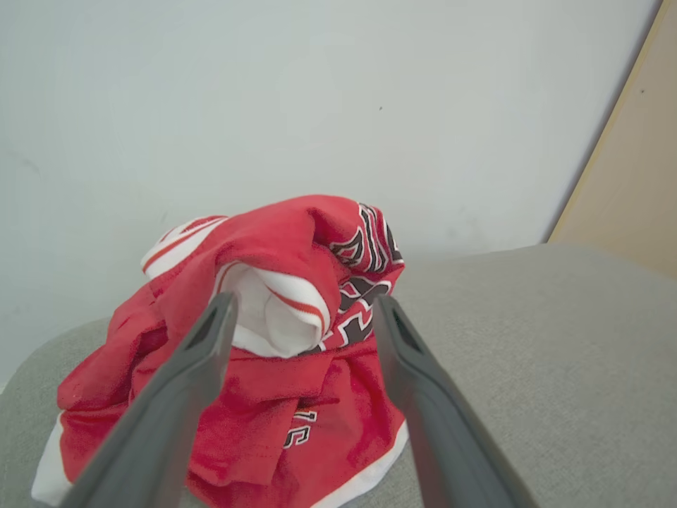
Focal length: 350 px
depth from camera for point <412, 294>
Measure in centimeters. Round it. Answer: The camera is 39 cm from point <412, 294>.
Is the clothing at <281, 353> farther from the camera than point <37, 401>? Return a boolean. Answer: False
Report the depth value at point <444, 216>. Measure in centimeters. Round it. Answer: I'd estimate 85 cm.
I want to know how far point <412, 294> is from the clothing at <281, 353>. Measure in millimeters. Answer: roughly 258 mm
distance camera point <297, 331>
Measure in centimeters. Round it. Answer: Estimated at 15 cm.
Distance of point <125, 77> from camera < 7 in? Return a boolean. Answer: False
